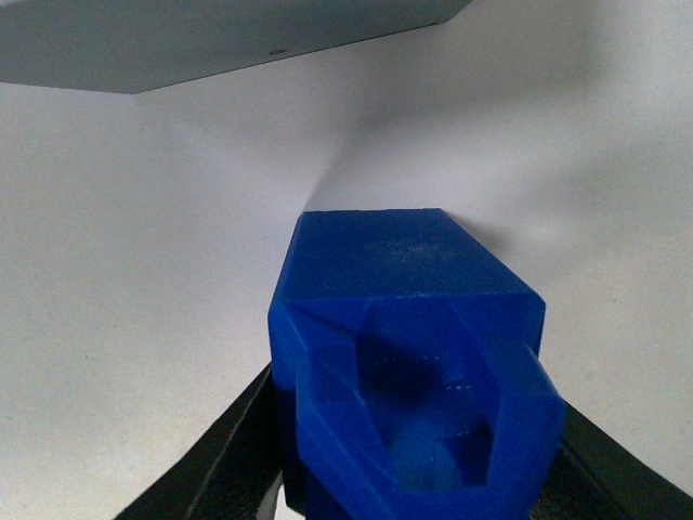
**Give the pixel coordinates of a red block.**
no red block in this image

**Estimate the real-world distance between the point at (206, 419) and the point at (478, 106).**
14 cm

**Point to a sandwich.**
not in frame

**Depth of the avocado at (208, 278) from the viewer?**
no avocado visible

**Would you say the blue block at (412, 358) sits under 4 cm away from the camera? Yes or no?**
no

